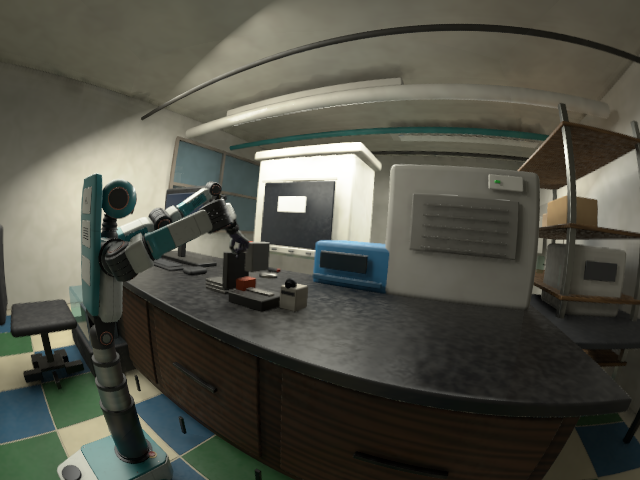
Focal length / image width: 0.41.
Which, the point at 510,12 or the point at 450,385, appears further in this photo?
the point at 510,12

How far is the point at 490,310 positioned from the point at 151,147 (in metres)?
4.85

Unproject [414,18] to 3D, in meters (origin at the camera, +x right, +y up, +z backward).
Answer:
(0.820, 1.923, -1.635)

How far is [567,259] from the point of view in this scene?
4.125ft

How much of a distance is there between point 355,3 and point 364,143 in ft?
12.61

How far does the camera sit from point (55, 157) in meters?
2.16

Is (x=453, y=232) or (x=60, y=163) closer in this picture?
(x=453, y=232)

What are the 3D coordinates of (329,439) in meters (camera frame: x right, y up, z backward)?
(0.036, -0.765, -0.819)

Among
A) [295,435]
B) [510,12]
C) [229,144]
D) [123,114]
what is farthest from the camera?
[229,144]

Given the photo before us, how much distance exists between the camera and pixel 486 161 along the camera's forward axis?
4.96m

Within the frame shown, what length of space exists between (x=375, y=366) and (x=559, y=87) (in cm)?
355.9

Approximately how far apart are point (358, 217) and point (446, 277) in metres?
2.19

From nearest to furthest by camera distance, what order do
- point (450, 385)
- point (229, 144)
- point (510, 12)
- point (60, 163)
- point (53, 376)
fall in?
point (450, 385), point (53, 376), point (510, 12), point (60, 163), point (229, 144)

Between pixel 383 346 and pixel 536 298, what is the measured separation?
6.733 feet

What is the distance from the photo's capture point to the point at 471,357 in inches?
31.24

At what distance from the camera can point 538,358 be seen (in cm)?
70.1

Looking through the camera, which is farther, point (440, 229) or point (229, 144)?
point (229, 144)

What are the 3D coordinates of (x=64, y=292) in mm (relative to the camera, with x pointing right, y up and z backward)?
(-3582, -736, -2440)

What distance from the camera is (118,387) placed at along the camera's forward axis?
0.69m

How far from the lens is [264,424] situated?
98.5 cm

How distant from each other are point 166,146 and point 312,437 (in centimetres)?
463.5

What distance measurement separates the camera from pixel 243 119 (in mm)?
3428

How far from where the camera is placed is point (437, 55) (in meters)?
2.10
